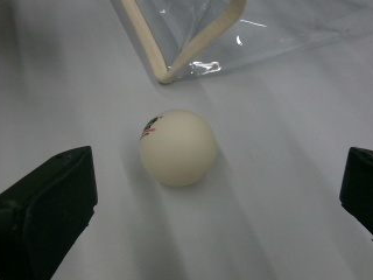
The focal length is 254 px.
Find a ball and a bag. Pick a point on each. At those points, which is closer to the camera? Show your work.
Ball: at (177, 147), depth ≈ 11.5 cm
Bag: at (276, 29), depth ≈ 21.4 cm
Compare the depths: 11.5 < 21.4
Closer: ball
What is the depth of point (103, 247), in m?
0.125
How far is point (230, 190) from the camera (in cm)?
14.3
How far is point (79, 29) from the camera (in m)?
0.198
